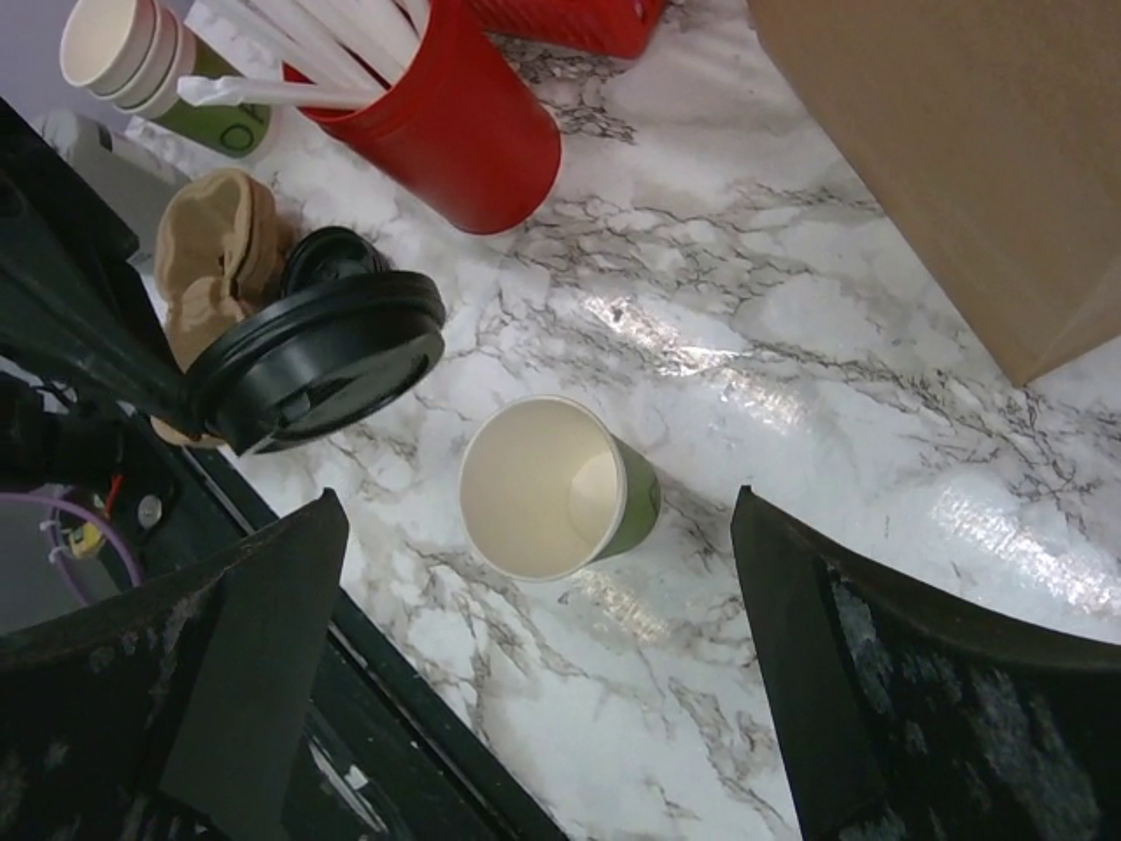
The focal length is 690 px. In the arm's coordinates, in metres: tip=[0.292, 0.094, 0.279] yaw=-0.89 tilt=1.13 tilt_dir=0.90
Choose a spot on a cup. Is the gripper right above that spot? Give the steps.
Cup: pixel (538, 508)
Going straight down, the gripper lands at: (751, 547)
Error right in the picture ≈ -0.119 m
Error up in the picture ≈ 0.025 m
Picture right, in the arm's axes = (cos(yaw), sin(yaw)) = (cos(-0.89), sin(-0.89)) = (0.629, -0.777)
Picture up, in the arm's axes = (-sin(yaw), cos(yaw)) = (0.777, 0.629)
Move = error right × picture right + error up × picture up = -0.119 × (0.629, -0.777) + 0.025 × (0.777, 0.629) = (-0.055, 0.108) m
New position = tip + move = (0.292, 0.094) + (-0.055, 0.108) = (0.237, 0.202) m
Distance to move = √((-0.055)² + 0.108²) = 0.121 m
Lined up (within 0.02 m)? 0.121 ≥ 0.02, so no
